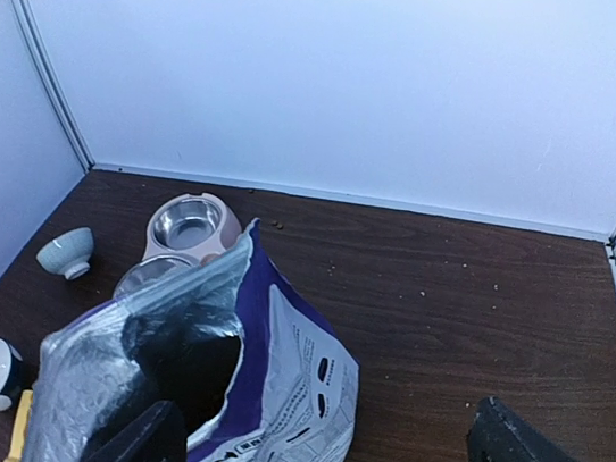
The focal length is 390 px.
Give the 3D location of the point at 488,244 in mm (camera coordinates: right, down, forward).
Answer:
(288, 23, 572)

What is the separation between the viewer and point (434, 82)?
0.495 m

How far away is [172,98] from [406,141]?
0.425 meters

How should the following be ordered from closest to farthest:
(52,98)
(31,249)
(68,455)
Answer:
(68,455) → (31,249) → (52,98)

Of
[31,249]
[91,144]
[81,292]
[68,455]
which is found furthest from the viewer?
[91,144]

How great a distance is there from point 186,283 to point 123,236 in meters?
0.536

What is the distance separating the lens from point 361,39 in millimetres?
483

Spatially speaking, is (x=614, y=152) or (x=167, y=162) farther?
(x=167, y=162)

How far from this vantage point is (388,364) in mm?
457

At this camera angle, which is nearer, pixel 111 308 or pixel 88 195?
pixel 111 308

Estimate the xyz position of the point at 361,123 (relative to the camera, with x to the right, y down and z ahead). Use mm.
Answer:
(84, -168, 581)

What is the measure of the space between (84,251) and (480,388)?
2.056 ft

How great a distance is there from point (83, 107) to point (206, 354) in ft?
2.465

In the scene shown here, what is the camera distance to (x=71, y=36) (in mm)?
608

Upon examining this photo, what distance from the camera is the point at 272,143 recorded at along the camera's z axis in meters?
0.664

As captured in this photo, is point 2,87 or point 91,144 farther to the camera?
point 91,144

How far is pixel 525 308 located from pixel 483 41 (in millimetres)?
375

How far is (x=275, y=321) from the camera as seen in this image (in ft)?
0.657

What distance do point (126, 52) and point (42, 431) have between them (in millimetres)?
663

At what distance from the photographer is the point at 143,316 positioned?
0.626ft

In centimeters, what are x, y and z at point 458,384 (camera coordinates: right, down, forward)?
(18.4, 19.1, 42.6)

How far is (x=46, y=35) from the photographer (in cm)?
62.0

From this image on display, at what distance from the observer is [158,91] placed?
0.653 m
